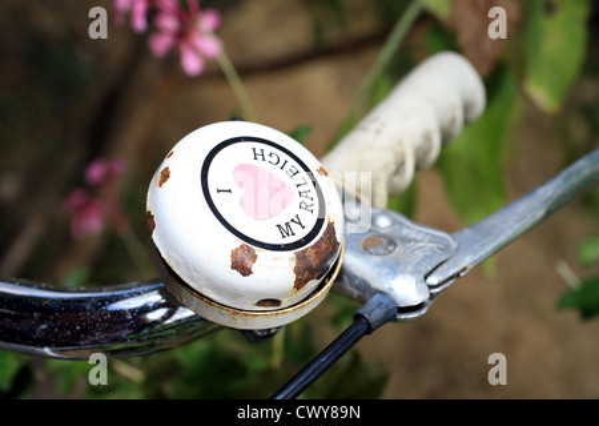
- camera proximity pixel <238, 203> vs the white rubber handlebar grip: pixel <238, 203>
- distance camera to the bicycle bell: 12.0in
- pixel <160, 181> z distance from camera: 12.3in
- lens-to-pixel <149, 333> distance: 13.4in
- pixel <257, 208> depth estimate: 12.1in
- point-to-point distance the white rubber handlebar grip @ <409, 127>–the bicycle bell @ <245, 225>: 5.2in
